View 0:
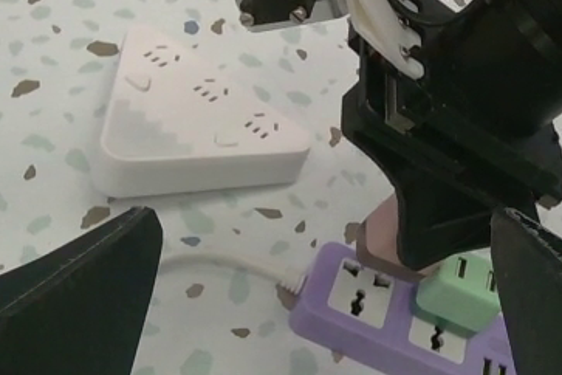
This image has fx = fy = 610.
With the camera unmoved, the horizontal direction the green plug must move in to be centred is left.
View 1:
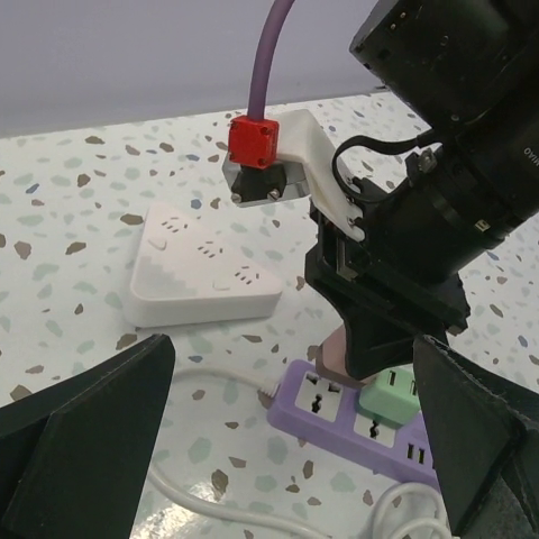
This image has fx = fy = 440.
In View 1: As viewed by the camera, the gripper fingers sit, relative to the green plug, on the left.
